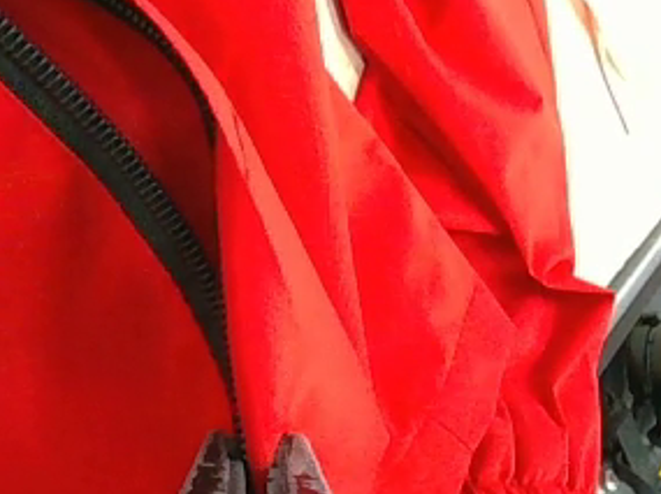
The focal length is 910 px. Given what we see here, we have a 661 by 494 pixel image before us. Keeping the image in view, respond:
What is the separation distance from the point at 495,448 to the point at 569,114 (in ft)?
0.785

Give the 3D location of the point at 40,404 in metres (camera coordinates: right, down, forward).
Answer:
(-0.052, 0.028, 0.158)

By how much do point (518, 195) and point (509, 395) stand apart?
0.075 m

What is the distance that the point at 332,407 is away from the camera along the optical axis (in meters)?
0.157

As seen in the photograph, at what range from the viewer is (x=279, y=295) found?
0.137m

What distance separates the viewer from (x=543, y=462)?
0.300m

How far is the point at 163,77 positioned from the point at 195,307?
0.041m

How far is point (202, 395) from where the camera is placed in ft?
0.515

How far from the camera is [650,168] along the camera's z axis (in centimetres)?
53.5

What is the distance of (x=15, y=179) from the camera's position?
157 millimetres

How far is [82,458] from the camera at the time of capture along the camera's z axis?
0.158m

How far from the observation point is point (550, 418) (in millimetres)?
317

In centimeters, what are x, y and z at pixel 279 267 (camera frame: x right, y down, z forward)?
(-0.8, 0.3, 13.7)

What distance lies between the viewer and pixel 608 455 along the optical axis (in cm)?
41.9

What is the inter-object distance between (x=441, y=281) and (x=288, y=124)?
0.374 ft

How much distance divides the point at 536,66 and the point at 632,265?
0.571 feet

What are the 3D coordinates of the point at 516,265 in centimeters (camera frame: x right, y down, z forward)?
(7.0, 0.8, 35.2)
